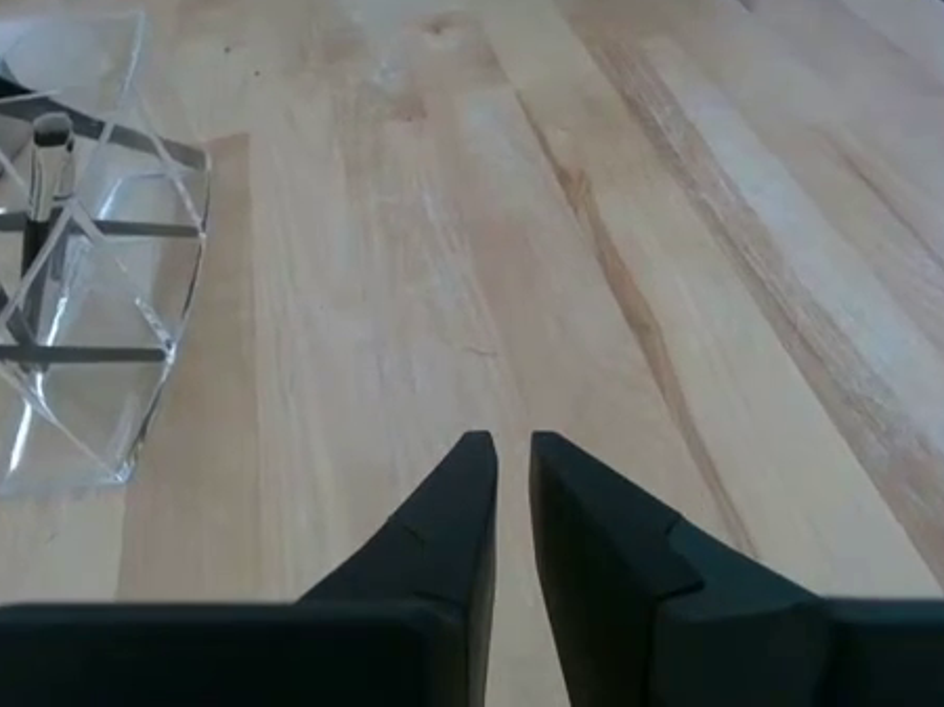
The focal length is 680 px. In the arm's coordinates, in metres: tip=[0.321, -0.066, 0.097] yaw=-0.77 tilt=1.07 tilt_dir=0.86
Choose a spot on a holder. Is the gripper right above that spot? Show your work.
Holder: at (101, 374)
Going straight down, the gripper lands at: (519, 651)
Offset right in the picture ≈ -0.158 m
Offset up in the picture ≈ 0.109 m
Picture right, in the arm's axes = (cos(yaw), sin(yaw)) = (cos(-0.77), sin(-0.77)) = (0.718, -0.696)
Picture up, in the arm's axes = (-sin(yaw), cos(yaw)) = (0.696, 0.718)
Move = offset right · picture right + offset up · picture up = -0.158 · (0.718, -0.696) + 0.109 · (0.696, 0.718) = (-0.038, 0.188) m
Goal = tip + move = (0.321, -0.066) + (-0.038, 0.188) = (0.283, 0.122) m
Length of the move = √((-0.038)² + 0.188²) = 0.192 m
Lined up (within 0.02 m)? 0.192 ≥ 0.02, so no
